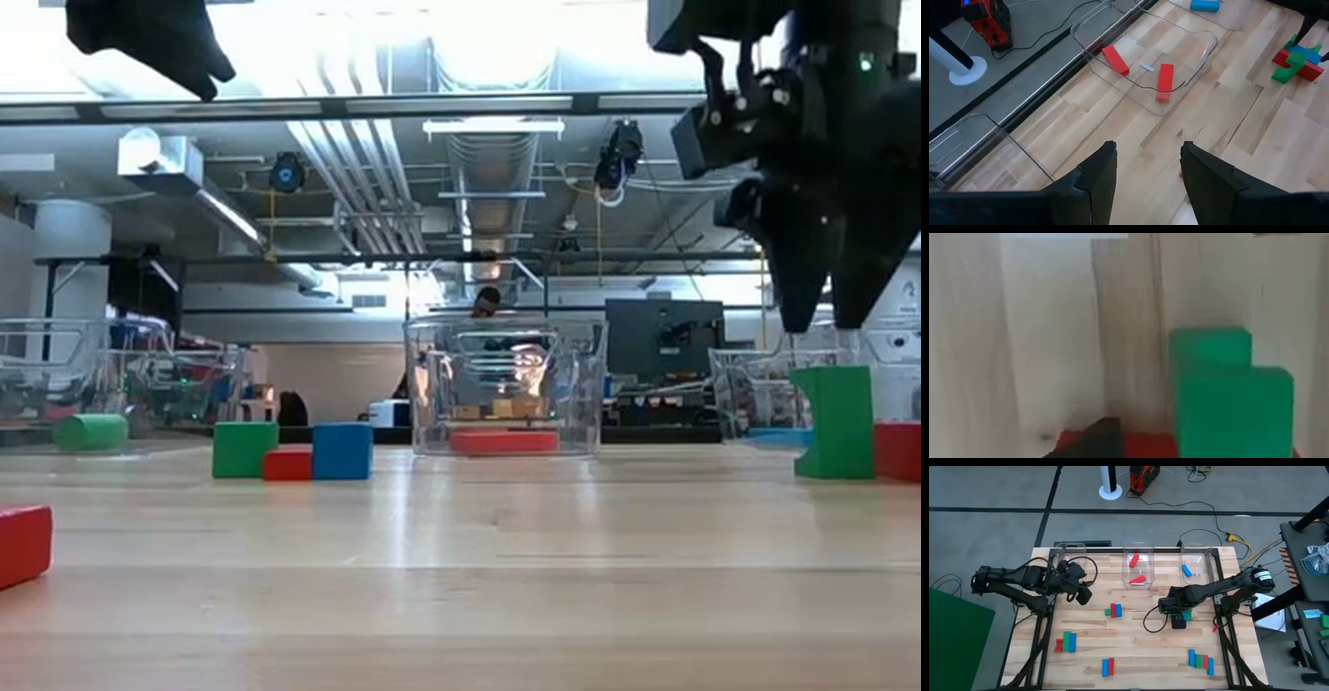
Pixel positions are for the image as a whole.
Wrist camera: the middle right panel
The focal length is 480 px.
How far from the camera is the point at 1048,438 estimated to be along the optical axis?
18.8 centimetres

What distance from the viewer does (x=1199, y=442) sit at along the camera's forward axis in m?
0.125

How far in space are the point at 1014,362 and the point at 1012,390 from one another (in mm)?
11

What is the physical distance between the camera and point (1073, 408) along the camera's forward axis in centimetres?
18.5

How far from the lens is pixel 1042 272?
0.174 metres

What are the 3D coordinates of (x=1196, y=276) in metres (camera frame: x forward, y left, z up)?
(0.172, -0.025, 0.025)

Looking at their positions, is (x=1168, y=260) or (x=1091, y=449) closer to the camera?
(x=1091, y=449)

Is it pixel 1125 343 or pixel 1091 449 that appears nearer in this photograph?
pixel 1091 449

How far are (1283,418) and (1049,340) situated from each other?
0.302 feet

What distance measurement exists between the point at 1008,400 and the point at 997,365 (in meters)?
0.014

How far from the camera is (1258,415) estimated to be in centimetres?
12.2

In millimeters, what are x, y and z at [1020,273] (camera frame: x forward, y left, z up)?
(174, 37, 25)

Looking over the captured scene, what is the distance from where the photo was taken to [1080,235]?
171 millimetres

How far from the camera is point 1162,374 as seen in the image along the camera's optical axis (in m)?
0.181

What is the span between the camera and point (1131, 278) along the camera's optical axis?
0.569ft

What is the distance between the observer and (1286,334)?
0.176 meters

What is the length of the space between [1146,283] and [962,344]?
6.9cm

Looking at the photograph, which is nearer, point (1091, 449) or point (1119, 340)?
point (1091, 449)

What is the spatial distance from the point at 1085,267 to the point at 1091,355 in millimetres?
32

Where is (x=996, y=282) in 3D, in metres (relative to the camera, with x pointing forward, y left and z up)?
(0.175, 0.045, 0.022)

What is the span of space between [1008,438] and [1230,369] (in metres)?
0.099
